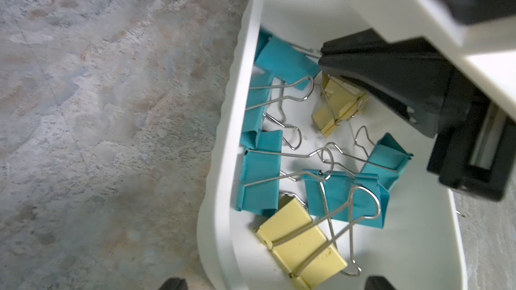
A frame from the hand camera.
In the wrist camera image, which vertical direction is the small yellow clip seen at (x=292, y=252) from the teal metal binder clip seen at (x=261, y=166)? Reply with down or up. down
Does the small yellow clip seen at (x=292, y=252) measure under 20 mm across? no
